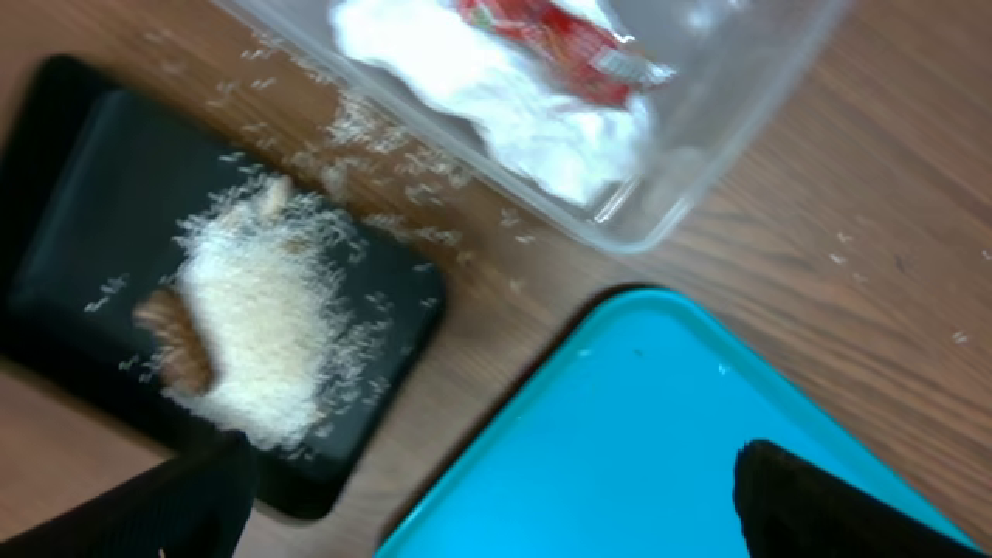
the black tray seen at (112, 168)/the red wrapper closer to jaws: red wrapper
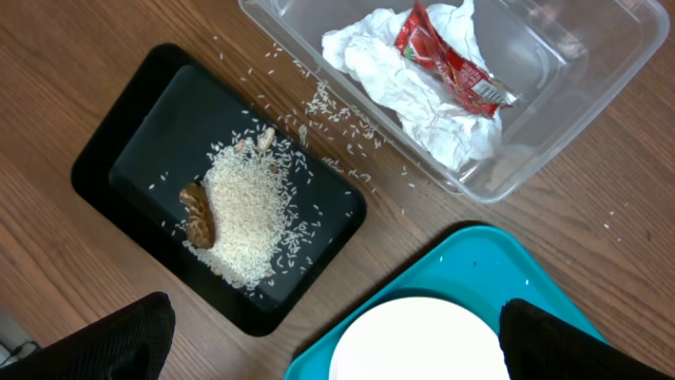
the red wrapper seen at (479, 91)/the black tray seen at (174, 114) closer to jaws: red wrapper
